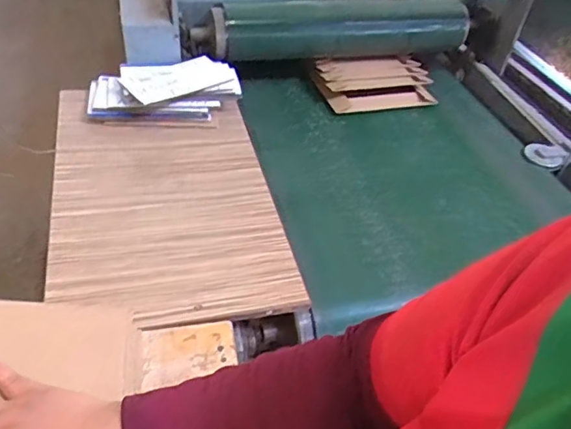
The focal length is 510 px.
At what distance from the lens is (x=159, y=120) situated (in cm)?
115.5

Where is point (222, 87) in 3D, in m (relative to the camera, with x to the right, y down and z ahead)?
(-0.149, -0.300, 1.215)

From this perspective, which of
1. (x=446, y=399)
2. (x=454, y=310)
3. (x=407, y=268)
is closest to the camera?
(x=446, y=399)

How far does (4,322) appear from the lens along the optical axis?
0.446 meters

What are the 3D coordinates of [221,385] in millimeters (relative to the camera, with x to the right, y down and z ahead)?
(-50, 134, 403)

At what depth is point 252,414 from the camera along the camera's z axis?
0.380 m

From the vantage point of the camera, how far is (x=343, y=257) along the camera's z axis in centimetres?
102.4

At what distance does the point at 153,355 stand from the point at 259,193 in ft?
1.406

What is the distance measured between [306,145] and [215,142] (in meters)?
0.252

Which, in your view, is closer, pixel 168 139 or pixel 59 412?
pixel 59 412

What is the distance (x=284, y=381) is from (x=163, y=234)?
2.034 feet

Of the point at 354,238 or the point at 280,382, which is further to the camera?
the point at 354,238

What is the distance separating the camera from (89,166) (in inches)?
41.32

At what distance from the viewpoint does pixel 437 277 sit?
102.8 cm

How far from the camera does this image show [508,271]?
262 mm

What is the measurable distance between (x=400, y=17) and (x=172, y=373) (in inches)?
50.49

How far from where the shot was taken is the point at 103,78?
47.16 inches

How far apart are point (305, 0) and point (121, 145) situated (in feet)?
1.941

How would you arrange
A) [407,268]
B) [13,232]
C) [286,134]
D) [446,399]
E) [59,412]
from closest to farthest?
1. [446,399]
2. [59,412]
3. [407,268]
4. [286,134]
5. [13,232]

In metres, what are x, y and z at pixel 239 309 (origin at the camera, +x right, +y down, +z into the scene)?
(-0.074, 0.154, 0.832)

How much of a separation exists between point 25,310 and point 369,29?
54.32 inches

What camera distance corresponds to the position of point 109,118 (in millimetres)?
1136

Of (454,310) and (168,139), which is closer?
(454,310)
